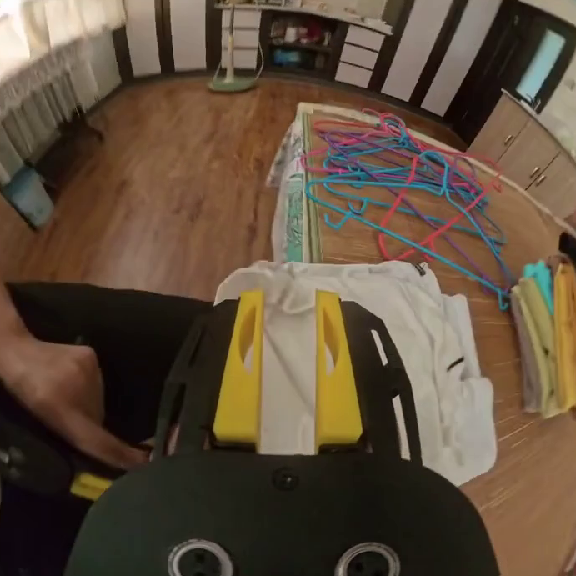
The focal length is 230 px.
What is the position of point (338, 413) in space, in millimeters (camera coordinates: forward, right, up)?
(63, 15, -37)

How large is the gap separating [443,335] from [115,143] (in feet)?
6.71

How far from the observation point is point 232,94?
1.61m

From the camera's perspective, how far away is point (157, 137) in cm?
125.0

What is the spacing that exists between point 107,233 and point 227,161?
743 mm

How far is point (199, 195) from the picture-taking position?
1044 millimetres

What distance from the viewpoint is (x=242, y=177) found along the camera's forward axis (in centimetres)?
112.7

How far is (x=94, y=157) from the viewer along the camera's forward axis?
1.14 meters

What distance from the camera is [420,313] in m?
0.26

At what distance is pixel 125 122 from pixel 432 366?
2.36m

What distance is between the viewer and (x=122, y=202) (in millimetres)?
989

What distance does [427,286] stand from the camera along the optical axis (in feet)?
0.98

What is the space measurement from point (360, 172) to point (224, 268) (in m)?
0.66

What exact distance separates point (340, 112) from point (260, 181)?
66.8 cm

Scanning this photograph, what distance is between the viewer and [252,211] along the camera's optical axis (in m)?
1.03

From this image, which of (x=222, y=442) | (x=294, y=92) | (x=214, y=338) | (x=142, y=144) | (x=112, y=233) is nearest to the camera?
(x=222, y=442)

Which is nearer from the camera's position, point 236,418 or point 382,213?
point 236,418

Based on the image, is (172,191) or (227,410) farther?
(172,191)

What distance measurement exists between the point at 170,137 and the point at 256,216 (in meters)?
0.97

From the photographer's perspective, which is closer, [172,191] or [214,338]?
[214,338]

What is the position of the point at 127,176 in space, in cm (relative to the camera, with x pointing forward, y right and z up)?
(107.2, -92.7, 65.6)

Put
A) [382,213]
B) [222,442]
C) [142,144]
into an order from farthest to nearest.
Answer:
1. [142,144]
2. [382,213]
3. [222,442]

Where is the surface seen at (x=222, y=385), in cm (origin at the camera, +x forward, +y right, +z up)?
(6.9, -2.1, -3.1)
